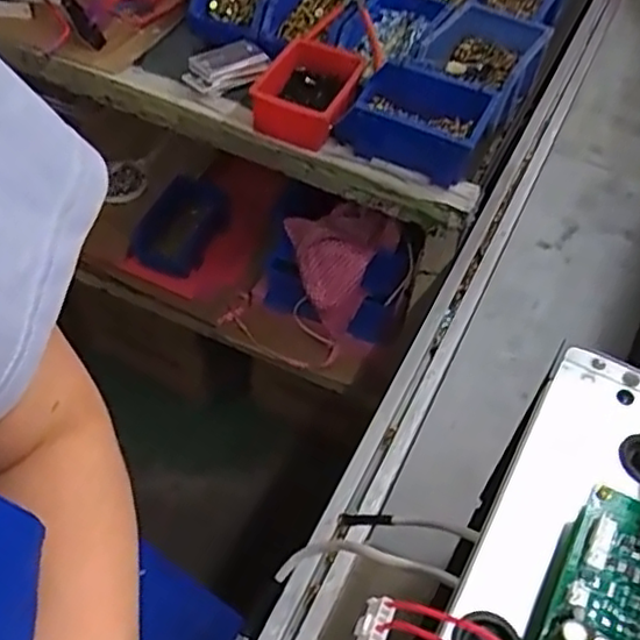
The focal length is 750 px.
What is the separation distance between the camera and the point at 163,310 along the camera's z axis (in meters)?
1.200

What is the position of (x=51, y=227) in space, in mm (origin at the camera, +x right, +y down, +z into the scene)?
(-102, -35, 285)

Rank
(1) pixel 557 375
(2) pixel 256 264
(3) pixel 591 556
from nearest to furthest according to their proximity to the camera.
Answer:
(3) pixel 591 556, (1) pixel 557 375, (2) pixel 256 264

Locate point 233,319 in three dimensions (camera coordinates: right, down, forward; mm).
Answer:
(-134, -1, 1153)

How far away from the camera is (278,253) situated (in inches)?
43.58

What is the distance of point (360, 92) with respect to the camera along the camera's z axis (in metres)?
0.927

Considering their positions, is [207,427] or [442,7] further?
[207,427]

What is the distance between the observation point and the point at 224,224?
124.2 centimetres

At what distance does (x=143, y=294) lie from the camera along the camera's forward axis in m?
1.206

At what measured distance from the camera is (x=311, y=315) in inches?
43.83

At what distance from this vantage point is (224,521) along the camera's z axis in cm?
147.5

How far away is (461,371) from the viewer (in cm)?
73.7

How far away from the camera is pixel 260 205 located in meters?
1.200

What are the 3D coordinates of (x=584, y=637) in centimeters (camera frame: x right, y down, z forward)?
(9.9, 11.9, 27.7)

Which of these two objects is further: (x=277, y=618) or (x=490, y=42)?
(x=490, y=42)

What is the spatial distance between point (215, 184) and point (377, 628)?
102.7 cm

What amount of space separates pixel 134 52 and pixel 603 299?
65.5 centimetres

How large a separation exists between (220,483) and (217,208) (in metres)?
0.559

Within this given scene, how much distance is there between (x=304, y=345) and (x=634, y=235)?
486 millimetres

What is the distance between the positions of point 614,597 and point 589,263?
1.929 ft

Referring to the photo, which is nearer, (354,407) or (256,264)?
(256,264)

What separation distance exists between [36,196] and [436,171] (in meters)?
0.619

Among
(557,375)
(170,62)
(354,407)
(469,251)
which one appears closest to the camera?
(557,375)
